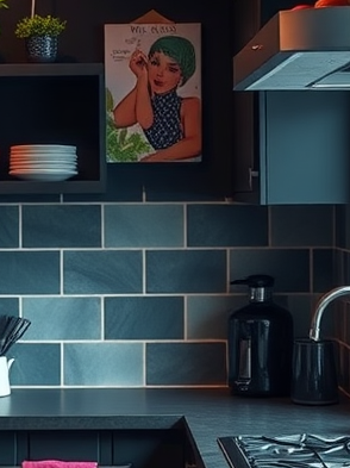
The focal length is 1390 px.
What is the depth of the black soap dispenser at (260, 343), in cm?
412.5
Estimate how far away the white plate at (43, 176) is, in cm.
410.9
